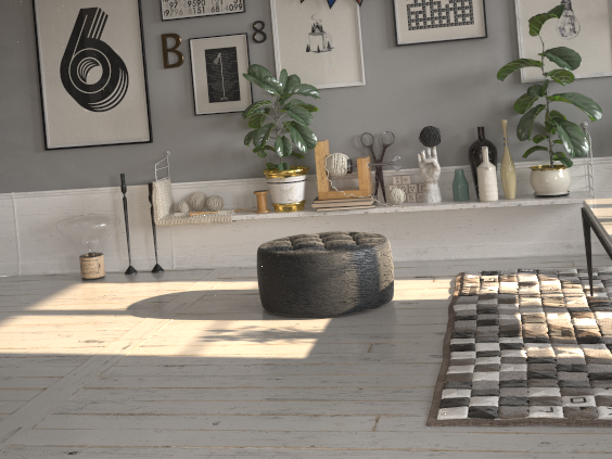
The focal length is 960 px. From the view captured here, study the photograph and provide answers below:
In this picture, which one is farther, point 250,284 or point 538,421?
point 250,284

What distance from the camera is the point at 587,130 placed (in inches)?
238

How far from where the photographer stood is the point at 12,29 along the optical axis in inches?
262

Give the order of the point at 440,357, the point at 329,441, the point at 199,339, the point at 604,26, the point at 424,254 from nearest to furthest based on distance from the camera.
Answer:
the point at 329,441
the point at 440,357
the point at 199,339
the point at 604,26
the point at 424,254

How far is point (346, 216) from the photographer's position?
642 centimetres

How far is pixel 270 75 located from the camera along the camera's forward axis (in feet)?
19.6

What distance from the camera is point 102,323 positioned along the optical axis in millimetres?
5217

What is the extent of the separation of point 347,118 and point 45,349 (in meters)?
2.57

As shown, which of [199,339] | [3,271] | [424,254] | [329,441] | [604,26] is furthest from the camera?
[3,271]

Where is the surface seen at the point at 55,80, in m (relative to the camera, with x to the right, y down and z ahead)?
(-1.77, -1.04, 6.64)

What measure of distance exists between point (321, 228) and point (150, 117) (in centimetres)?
140

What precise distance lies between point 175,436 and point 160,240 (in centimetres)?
336

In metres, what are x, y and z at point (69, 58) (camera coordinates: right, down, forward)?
(-1.66, -1.20, 6.59)

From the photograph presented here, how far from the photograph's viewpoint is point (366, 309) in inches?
197

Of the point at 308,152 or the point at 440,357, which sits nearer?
the point at 440,357

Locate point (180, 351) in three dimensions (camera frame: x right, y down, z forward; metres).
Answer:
(-0.59, 0.56, 4.56)

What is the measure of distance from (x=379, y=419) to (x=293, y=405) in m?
0.36

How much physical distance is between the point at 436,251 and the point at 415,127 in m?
0.81

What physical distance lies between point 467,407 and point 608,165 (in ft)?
10.1

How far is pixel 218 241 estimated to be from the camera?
662 centimetres

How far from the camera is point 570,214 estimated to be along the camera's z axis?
6.15 metres

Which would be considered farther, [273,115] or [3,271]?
[3,271]

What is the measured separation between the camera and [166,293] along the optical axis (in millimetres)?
5888
